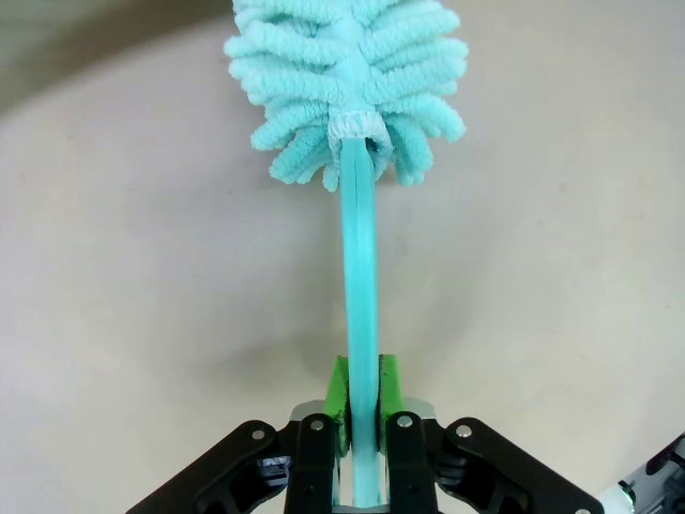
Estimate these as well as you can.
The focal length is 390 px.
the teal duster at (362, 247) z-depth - 12 cm
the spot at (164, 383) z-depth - 19 cm
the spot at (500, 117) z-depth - 19 cm
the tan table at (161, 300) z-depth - 18 cm
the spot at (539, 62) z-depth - 18 cm
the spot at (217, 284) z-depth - 18 cm
